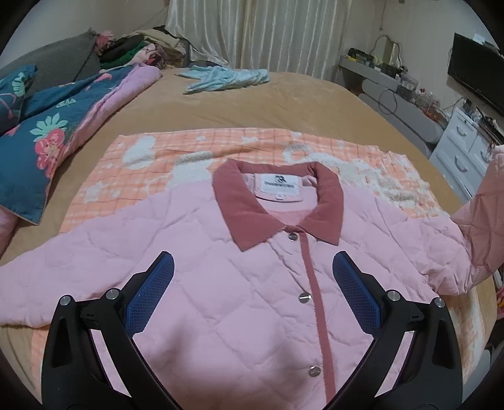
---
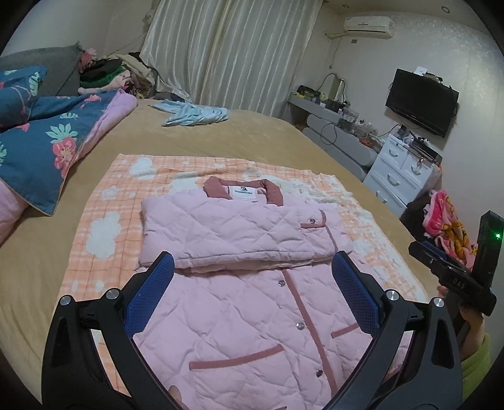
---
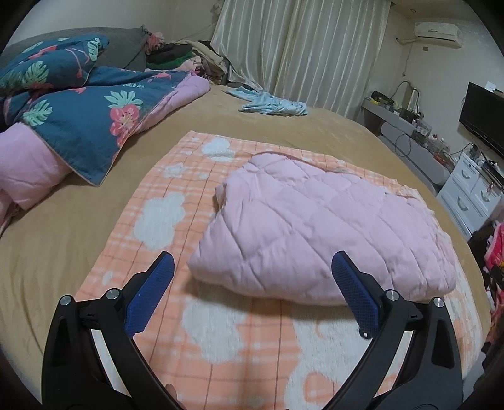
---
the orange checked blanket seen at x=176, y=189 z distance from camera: 396 mm.
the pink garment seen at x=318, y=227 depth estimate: 234 mm.
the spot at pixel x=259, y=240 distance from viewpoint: 214 mm.
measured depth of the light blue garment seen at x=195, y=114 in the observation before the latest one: 1088 mm.
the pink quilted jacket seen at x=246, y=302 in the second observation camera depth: 301 mm.
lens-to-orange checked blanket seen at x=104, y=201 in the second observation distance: 424 mm.
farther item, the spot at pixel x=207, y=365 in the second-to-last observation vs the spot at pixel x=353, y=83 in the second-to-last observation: The spot at pixel x=353, y=83 in the second-to-last observation.
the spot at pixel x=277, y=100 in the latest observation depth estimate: 1073 mm.
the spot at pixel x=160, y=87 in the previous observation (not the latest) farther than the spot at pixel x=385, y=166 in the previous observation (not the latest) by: 616 mm.
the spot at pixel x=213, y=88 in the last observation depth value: 1315 mm.
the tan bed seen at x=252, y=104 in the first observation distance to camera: 681 mm.
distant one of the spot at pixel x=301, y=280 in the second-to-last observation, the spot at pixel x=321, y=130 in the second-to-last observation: The spot at pixel x=321, y=130 in the second-to-last observation.
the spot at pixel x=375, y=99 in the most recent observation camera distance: 2160 mm.
